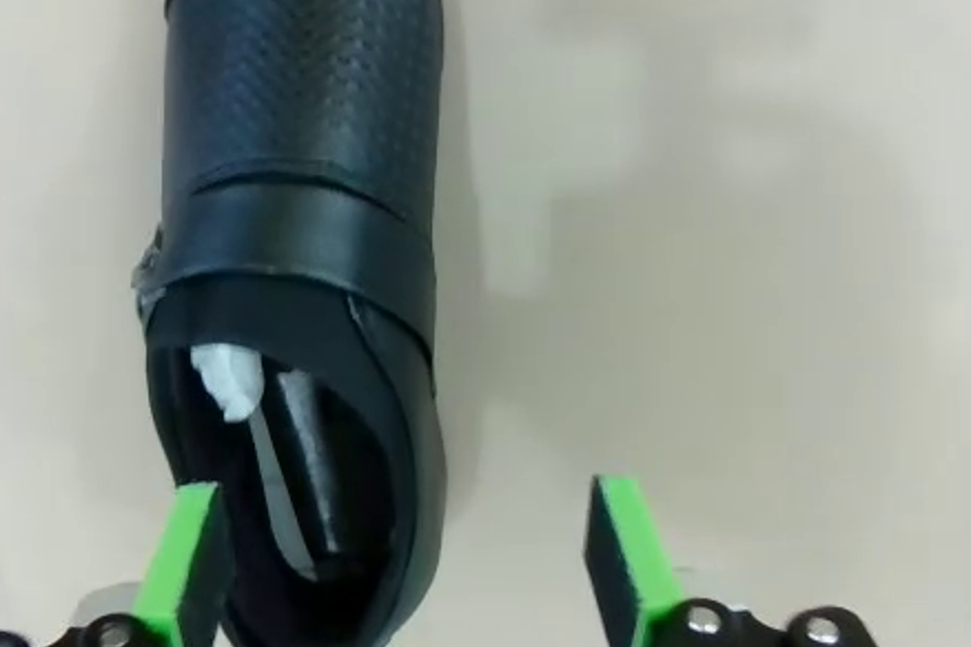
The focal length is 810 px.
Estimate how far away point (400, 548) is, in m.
0.187
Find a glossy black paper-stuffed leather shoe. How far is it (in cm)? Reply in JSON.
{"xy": [287, 282], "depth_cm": 17.4}
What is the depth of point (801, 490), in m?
0.253
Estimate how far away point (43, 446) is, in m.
0.313
